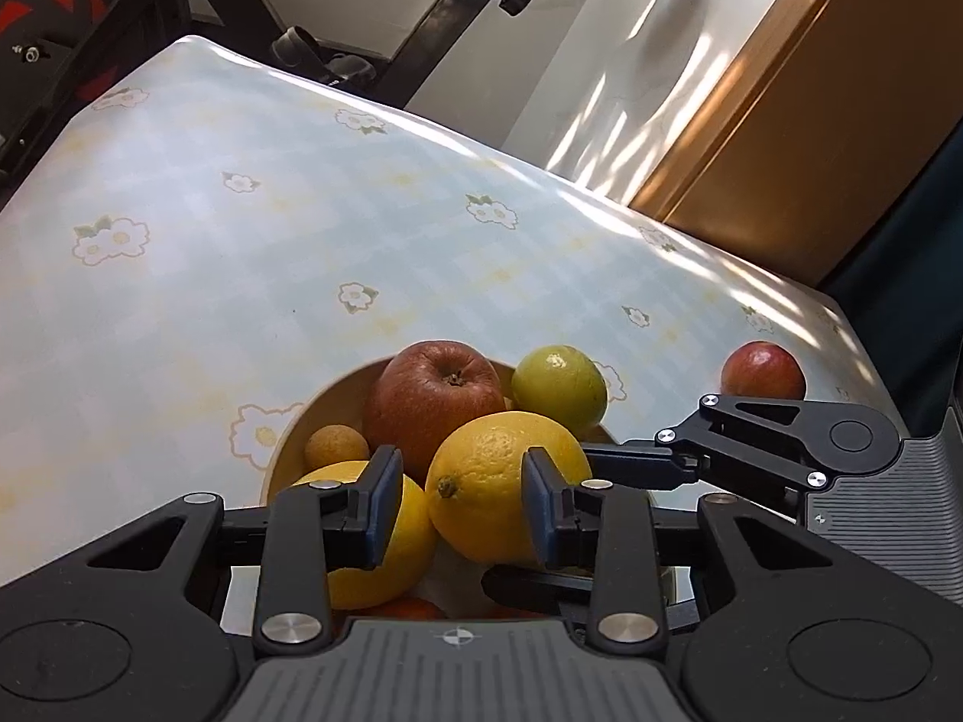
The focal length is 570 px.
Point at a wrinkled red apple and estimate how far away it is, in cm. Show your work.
Location: (433, 388)
Endpoints: (382, 444), (481, 354)
Apparent size = √((481 - 382)² + (444 - 354)²) = 134 px
Actual size ≈ 5.7 cm
Depth = focal length · actual size / apparent size = 570 · 5.7 / 134 = 24.2 cm
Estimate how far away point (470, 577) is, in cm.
23.1
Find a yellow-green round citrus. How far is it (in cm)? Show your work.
Location: (471, 488)
Endpoints: (455, 548), (544, 417)
Apparent size = √((544 - 455)² + (548 - 417)²) = 158 px
Actual size ≈ 5.2 cm
Depth = focal length · actual size / apparent size = 570 · 5.2 / 158 = 18.8 cm
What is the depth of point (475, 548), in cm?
17.5
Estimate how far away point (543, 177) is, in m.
0.523
